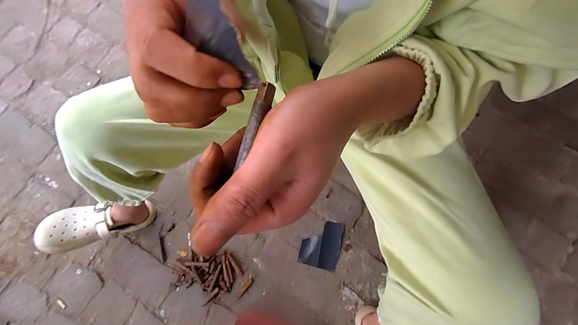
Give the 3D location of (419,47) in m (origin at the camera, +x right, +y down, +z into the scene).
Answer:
(0.099, -0.088, 0.185)

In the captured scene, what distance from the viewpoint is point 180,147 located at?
0.429m

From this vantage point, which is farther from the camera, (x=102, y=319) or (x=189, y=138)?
(x=102, y=319)

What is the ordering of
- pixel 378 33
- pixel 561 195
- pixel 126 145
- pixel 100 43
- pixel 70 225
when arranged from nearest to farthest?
pixel 378 33, pixel 126 145, pixel 70 225, pixel 561 195, pixel 100 43

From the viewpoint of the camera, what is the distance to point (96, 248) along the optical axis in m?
0.737

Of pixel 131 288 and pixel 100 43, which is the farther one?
pixel 100 43

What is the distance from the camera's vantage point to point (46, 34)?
89.8cm

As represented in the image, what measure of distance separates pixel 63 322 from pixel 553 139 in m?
1.626

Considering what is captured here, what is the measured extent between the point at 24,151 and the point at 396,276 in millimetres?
1136

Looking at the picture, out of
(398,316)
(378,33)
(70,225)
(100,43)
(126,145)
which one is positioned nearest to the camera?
(378,33)

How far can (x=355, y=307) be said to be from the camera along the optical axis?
2.263 ft

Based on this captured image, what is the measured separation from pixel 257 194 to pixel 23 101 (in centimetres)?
117.5

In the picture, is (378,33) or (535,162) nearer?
(378,33)

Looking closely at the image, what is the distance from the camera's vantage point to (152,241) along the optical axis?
736 mm

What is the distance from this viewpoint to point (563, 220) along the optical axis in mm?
762

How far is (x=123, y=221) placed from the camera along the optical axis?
2.097 ft

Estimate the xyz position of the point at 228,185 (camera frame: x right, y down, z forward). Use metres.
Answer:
(-0.029, 0.011, 0.117)

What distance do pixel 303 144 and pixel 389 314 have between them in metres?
0.463

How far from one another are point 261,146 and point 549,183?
3.540 ft

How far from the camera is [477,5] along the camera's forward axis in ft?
0.524

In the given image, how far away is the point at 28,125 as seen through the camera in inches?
32.14

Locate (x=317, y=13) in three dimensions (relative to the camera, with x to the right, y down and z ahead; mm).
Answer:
(32, -170, 279)

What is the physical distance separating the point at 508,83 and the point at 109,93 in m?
0.462
